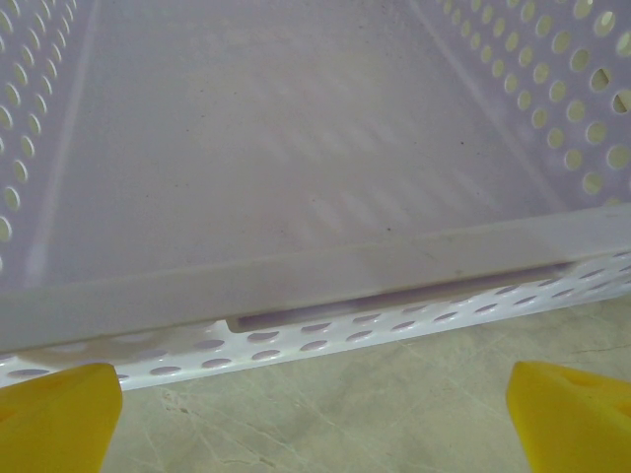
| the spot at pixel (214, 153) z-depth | 7.7 in |
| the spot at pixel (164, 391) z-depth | 5.2 in |
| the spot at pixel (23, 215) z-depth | 6.0 in |
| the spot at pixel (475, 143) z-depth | 8.2 in |
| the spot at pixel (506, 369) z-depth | 5.5 in |
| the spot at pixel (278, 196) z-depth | 7.1 in |
